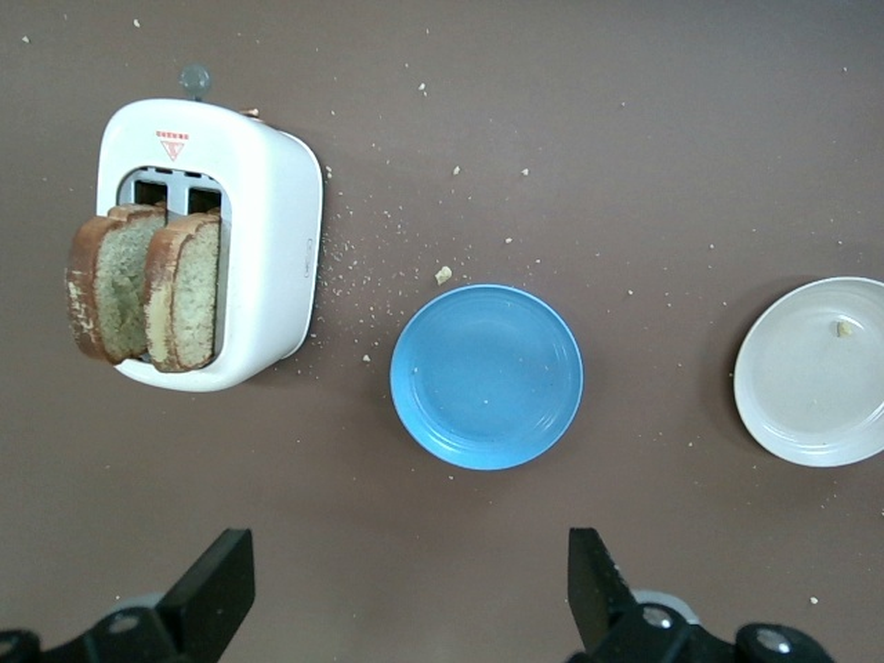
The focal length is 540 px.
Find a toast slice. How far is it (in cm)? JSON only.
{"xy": [108, 249], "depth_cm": 34.5}
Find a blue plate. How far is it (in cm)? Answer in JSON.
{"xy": [486, 373], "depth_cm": 56.9}
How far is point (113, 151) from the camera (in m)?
0.388
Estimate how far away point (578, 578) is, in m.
0.137
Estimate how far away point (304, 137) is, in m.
0.536
